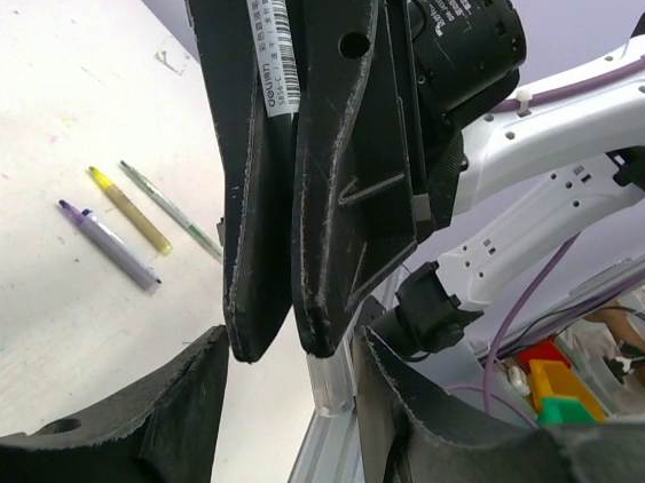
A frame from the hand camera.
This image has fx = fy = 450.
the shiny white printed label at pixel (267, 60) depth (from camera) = 116 millimetres
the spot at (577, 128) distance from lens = 293 millimetres
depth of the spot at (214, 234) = 494 millimetres
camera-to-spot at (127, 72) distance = 562 millimetres
